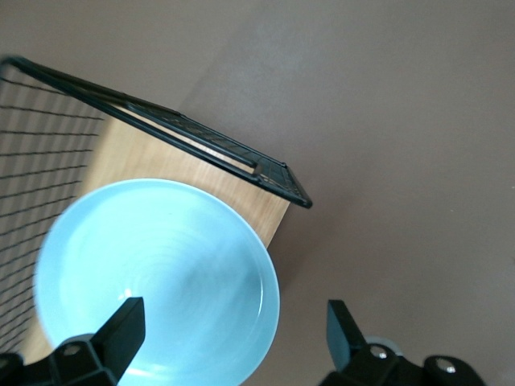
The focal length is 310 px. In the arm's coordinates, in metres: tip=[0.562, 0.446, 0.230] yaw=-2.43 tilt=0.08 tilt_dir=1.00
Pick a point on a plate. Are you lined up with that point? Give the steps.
Plate: at (158, 240)
Where the gripper would land: (251, 260)
Offset right in the image: about -0.073 m
Offset up in the image: about 0.013 m
Image right, in the arm's axes = (cos(yaw), sin(yaw)) = (cos(-2.43), sin(-2.43)) = (-0.757, -0.653)
Image up, in the arm's axes = (-sin(yaw), cos(yaw)) = (0.653, -0.757)
Move = offset right * image right + offset up * image up = -0.073 * (-0.757, -0.653) + 0.013 * (0.653, -0.757) = (0.064, 0.038) m
Goal = tip + move = (0.562, 0.446) + (0.064, 0.038) = (0.626, 0.484) m
Distance to move = sqrt(0.064^2 + 0.038^2) = 0.074 m
Lined up (within 0.02 m)? 0.074 >= 0.02, so no
